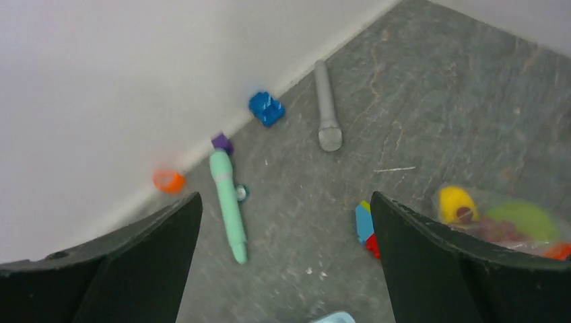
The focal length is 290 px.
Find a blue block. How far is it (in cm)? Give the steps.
Location: (266, 108)
Endpoints: (256, 116), (275, 99)
Apparent span = sqrt((275 - 256)^2 + (116 - 99)^2) = 25 px
Actual span ≈ 5.6 cm
Depth = focal length * actual span / apparent span = 290 * 5.6 / 25 = 65.0 cm
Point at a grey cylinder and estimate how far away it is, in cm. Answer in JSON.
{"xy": [326, 108], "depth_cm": 58.0}
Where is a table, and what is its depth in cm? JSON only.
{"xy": [438, 87], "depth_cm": 56.6}
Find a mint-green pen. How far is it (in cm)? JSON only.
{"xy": [229, 202], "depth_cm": 55.4}
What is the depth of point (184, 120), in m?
0.60
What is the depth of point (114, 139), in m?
0.54
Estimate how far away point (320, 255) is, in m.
0.49
